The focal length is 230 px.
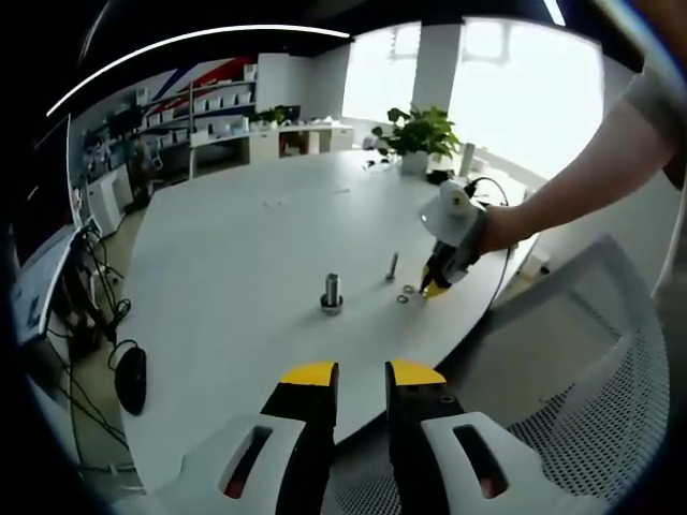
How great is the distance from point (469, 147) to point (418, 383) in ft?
4.46

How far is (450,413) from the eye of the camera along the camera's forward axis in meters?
0.07

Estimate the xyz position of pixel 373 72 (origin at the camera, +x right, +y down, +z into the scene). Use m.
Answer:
(0.273, -3.632, 3.240)

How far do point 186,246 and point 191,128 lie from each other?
5.63 m

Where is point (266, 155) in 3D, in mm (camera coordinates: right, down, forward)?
(-1275, -1479, 2723)

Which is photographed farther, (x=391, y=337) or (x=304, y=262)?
(x=304, y=262)

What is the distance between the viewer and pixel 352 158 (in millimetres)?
1210

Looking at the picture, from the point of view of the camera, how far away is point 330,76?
3.99 metres

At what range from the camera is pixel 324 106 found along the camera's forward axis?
4.49 meters

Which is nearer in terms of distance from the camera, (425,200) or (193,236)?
(193,236)

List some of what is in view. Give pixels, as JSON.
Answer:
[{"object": "mesh chair", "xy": [583, 379]}]

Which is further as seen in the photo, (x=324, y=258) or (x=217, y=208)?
(x=217, y=208)

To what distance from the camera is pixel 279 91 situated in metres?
4.25

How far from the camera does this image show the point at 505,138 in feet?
6.74

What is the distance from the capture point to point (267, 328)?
31.5 centimetres

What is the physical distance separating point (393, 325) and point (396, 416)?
281 mm

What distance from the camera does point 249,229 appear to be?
0.52 meters

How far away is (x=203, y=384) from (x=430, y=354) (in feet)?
1.08
